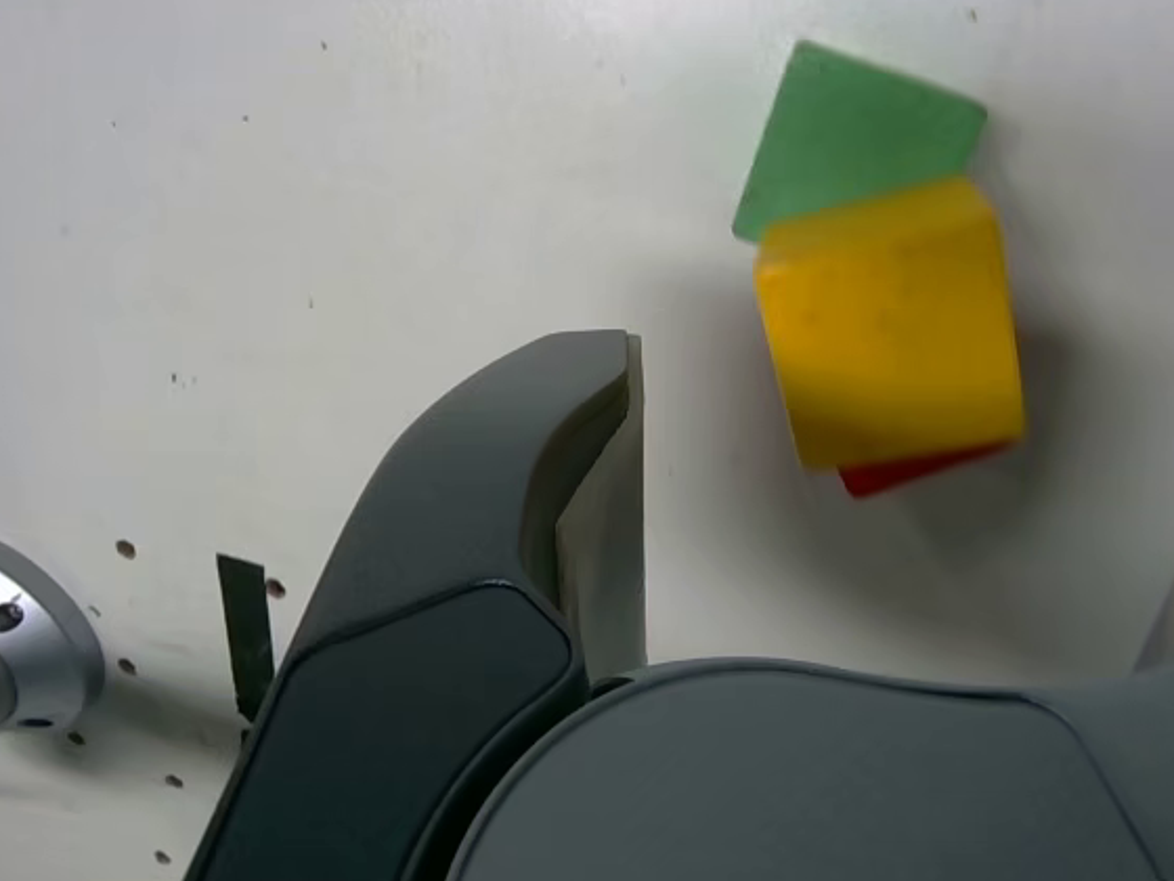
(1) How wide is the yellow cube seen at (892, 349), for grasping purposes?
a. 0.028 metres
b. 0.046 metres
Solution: b
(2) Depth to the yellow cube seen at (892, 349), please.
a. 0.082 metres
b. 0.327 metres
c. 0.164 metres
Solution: c
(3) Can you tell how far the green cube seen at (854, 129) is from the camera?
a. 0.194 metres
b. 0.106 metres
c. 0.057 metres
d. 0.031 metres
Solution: a
